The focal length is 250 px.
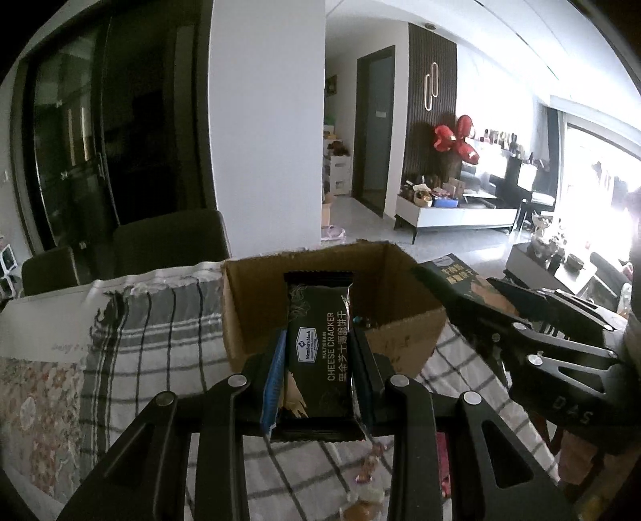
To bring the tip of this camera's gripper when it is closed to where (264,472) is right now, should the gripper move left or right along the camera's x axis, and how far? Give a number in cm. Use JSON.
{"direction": "left", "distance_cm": 6.0}

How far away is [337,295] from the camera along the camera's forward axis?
132 millimetres

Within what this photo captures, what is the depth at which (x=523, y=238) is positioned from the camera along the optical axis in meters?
2.674

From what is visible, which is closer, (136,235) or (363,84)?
(136,235)

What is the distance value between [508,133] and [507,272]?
7.491 ft

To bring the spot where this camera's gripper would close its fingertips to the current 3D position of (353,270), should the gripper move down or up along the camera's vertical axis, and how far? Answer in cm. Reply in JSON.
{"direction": "up", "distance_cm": 3.8}

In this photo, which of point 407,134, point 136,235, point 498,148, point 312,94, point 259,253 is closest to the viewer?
point 136,235

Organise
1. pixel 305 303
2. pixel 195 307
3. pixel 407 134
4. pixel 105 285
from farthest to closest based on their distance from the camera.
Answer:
pixel 407 134, pixel 105 285, pixel 195 307, pixel 305 303

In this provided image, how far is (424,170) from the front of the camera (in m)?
2.277

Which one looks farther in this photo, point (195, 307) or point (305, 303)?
point (195, 307)

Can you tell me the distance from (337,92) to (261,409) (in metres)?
4.272

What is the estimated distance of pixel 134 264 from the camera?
54.4cm

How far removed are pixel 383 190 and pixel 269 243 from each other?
6.121ft

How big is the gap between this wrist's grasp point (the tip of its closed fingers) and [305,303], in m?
0.020

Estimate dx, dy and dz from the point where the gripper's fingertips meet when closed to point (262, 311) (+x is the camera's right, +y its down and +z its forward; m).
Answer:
(-0.077, 0.019, 0.204)

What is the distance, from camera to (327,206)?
1.885 metres

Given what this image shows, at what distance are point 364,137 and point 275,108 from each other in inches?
92.00

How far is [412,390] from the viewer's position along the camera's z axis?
0.072 meters

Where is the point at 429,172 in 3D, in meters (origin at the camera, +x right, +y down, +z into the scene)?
(1.193, -1.074, 2.291)

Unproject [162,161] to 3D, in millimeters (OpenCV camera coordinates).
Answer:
(-913, -653, 1136)

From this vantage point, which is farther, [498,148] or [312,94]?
[498,148]

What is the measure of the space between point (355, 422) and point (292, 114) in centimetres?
131.8

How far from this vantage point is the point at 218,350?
0.355 meters

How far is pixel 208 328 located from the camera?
39.4 cm

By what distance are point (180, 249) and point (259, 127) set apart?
82.3 centimetres

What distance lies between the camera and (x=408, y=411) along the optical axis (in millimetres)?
64

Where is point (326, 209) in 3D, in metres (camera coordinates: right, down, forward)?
(0.070, -0.493, 1.883)
